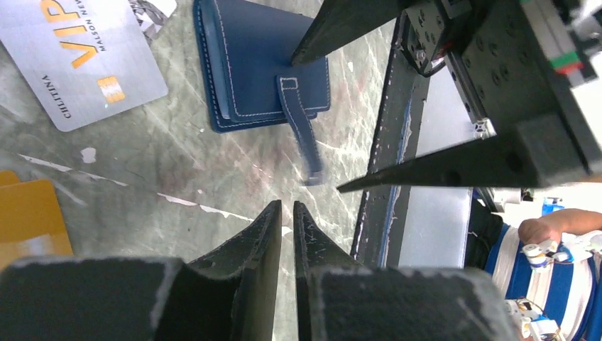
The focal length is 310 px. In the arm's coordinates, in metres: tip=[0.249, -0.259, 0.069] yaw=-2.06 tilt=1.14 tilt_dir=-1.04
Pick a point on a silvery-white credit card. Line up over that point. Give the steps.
Silvery-white credit card: pixel (74, 40)
Going straight down, the gripper lands at: (213, 199)
Error right in the picture: about -0.074 m
Error up in the picture: about 0.074 m
Picture right, in the arm's axes = (cos(yaw), sin(yaw)) = (cos(-2.06), sin(-2.06)) = (-0.470, -0.883)
Picture up, in the arm's axes = (-sin(yaw), cos(yaw)) = (0.883, -0.470)
Move = error right * picture right + error up * picture up = -0.074 * (-0.470, -0.883) + 0.074 * (0.883, -0.470) = (0.100, 0.031) m
New position = tip + move = (0.249, -0.259) + (0.100, 0.031) = (0.349, -0.228) m
Length of the move = sqrt(0.100^2 + 0.031^2) = 0.105 m
Lined up before moving (within 0.02 m)? 0.105 >= 0.02, so no
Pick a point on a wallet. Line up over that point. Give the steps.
Wallet: pixel (264, 92)
Going straight down, the gripper lands at: (213, 199)
Error right in the picture: about 0.025 m
Error up in the picture: about 0.069 m
Picture right, in the arm's axes = (cos(yaw), sin(yaw)) = (cos(-2.06), sin(-2.06)) = (-0.470, -0.883)
Picture up, in the arm's axes = (-sin(yaw), cos(yaw)) = (0.883, -0.470)
Move = error right * picture right + error up * picture up = 0.025 * (-0.470, -0.883) + 0.069 * (0.883, -0.470) = (0.049, -0.055) m
New position = tip + move = (0.249, -0.259) + (0.049, -0.055) = (0.298, -0.314) m
Length of the move = sqrt(0.049^2 + (-0.055)^2) = 0.074 m
Lined up before moving (within 0.02 m)? 0.074 >= 0.02, so no
